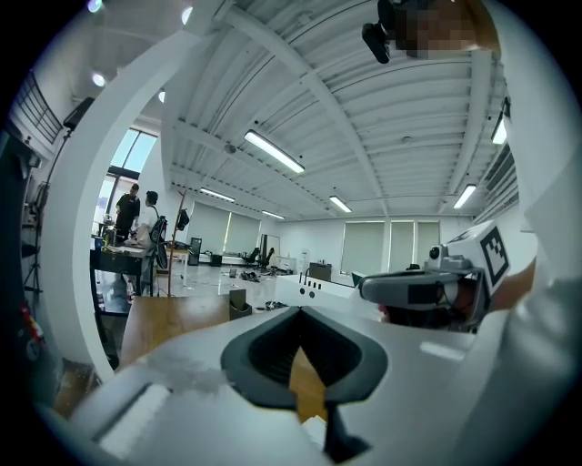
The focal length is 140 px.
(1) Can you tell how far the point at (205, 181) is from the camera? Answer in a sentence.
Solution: The distance from the camera to the point at (205, 181) comes out to 3.49 metres.
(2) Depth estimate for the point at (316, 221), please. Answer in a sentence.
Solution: The distance from the camera to the point at (316, 221) comes out to 5.18 metres.
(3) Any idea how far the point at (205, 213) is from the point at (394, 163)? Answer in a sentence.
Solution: distance from the point at (205, 213) to the point at (394, 163) is roughly 5.66 metres
